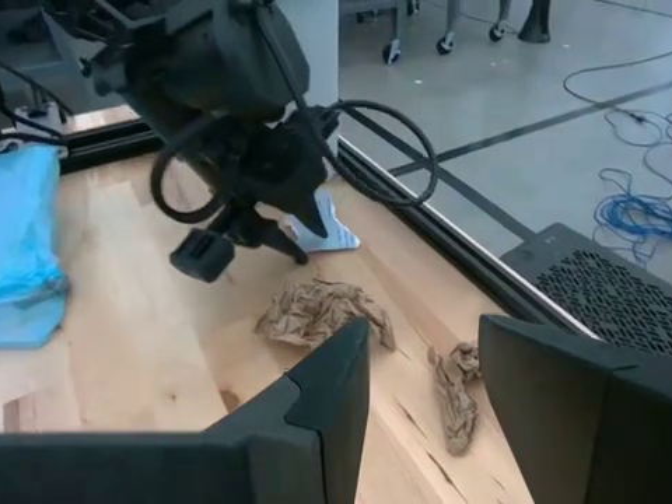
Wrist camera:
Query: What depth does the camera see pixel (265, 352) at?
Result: Roughly 0.358 m.
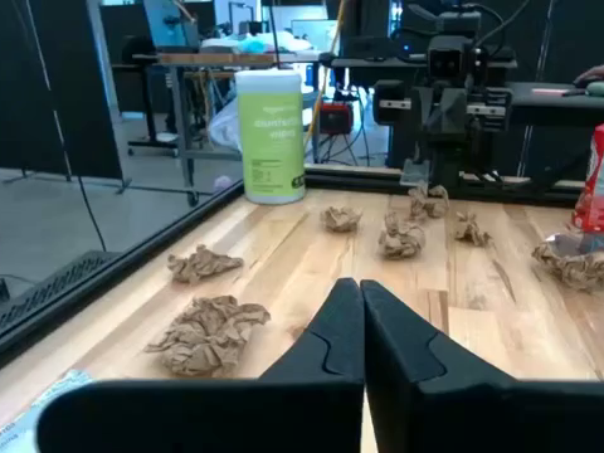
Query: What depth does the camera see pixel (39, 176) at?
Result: Roughly 3.580 m.
